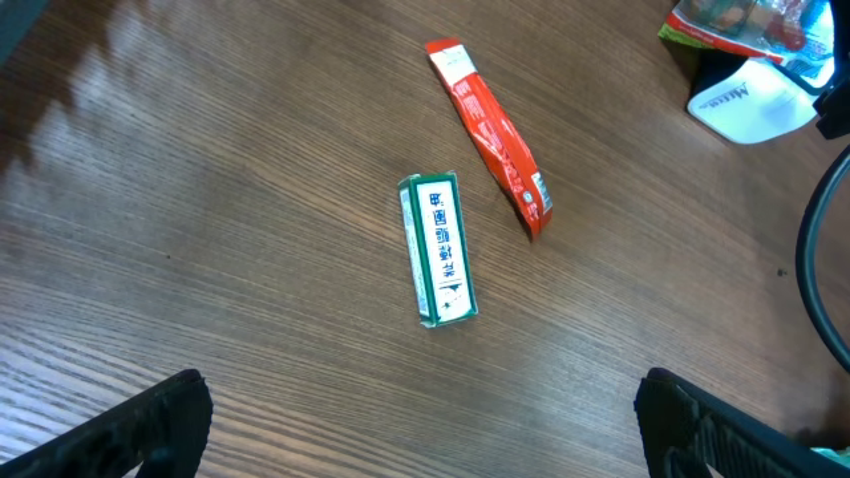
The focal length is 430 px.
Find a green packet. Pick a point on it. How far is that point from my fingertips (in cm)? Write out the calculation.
Where the fingertips would meet: pixel (422, 392), depth ~ 9.5 cm
Green packet: pixel (429, 197), depth ~ 27.1 cm
Forward = object depth - fingertip depth = 27.1 - 9.5 = 17.6 cm
Right of the fingertips ~ 0.3 cm
Down from the fingertips ~ -6.1 cm
Total distance = sqrt(forward**2 + right**2 + down**2) = sqrt(17.6**2 + 0.3**2 + (-6.1)**2) = 18.6 cm
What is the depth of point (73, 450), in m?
0.06
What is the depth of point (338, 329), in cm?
27.8
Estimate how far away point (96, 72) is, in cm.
23.9
